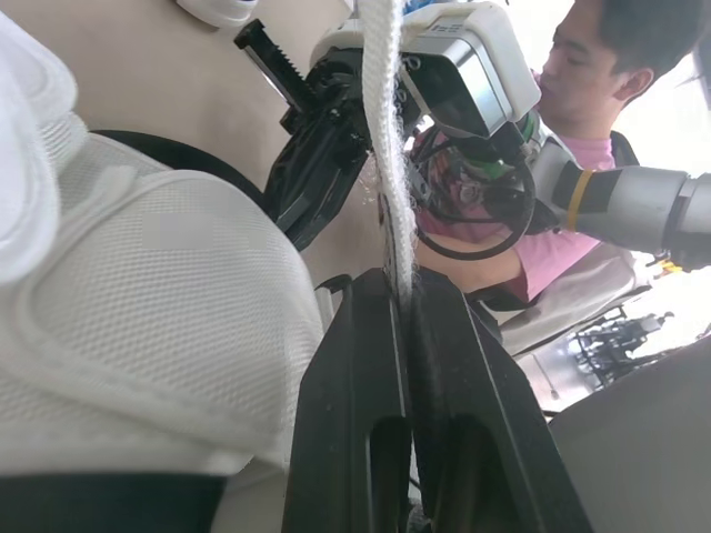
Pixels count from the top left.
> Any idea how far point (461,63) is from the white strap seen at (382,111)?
Close to 10.6 cm.
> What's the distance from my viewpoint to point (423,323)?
I'd estimate 6.9 cm.
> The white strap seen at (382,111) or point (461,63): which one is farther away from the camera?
It's point (461,63).
